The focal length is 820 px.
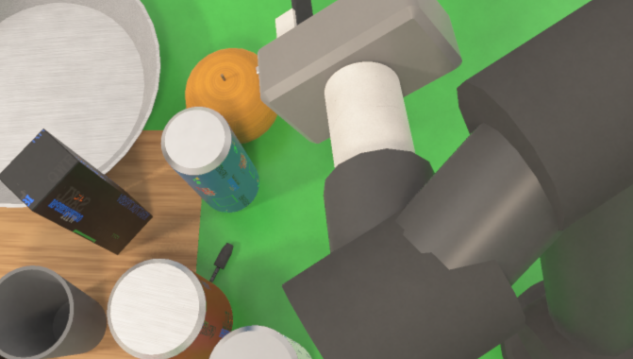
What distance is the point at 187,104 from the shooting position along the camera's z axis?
2.282 feet

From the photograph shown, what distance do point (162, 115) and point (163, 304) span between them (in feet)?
0.722

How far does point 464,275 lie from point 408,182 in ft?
0.205

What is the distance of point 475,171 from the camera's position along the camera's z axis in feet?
1.124

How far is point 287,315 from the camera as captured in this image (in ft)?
2.281

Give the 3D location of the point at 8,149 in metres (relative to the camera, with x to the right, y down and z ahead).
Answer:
(-0.285, -0.027, 0.755)

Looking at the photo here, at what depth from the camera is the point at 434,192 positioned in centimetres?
35.4

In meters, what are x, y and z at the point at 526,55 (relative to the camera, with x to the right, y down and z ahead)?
(0.086, -0.051, 0.335)

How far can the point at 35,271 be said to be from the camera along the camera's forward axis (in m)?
0.626

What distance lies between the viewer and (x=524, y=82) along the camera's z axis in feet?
1.063

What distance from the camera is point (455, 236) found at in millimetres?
341

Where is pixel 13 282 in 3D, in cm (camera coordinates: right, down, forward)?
(-23.4, 8.0, 63.2)

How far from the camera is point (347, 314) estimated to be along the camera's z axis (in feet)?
1.119

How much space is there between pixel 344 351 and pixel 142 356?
0.958 feet

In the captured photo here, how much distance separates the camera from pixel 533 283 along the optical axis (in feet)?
2.237
